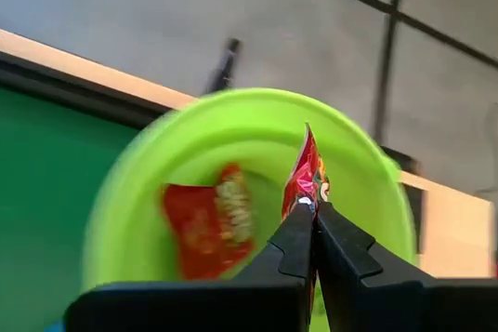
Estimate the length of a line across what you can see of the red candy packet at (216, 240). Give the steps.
Real span ≈ 5.7 cm
Endpoints: (202, 187), (224, 271)
Apparent span = √((224 − 202)² + (271 − 187)²) = 87 px
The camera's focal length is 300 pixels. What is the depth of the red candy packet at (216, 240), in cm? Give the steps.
Depth = focal length × real span ÷ apparent span = 300 × 5.7 ÷ 87 = 19.7 cm
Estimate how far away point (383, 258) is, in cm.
6.6
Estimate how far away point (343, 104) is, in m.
1.405
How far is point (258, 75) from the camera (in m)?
1.296
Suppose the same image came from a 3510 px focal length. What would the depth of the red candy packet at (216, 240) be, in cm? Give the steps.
Depth = focal length × real span ÷ apparent span = 3510 × 5.7 ÷ 87 = 230.0 cm
